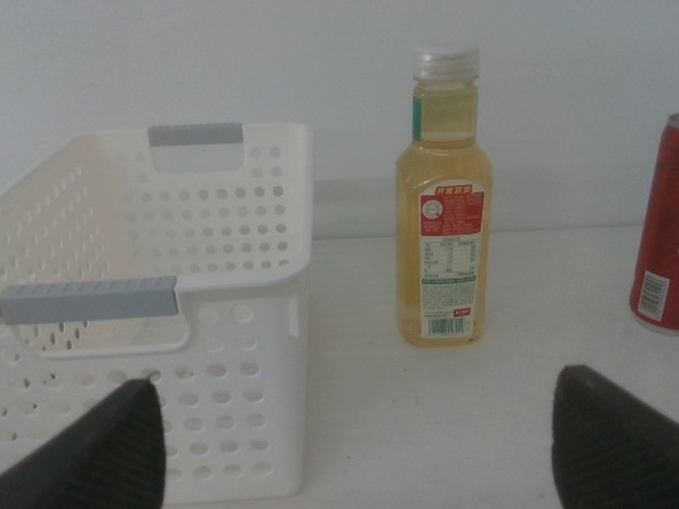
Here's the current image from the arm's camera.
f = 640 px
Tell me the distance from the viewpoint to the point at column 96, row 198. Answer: 49.3 cm
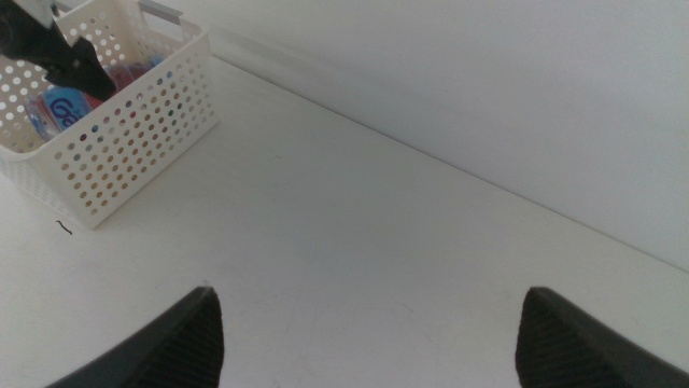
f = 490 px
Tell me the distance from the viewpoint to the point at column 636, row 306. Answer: 51.7 cm
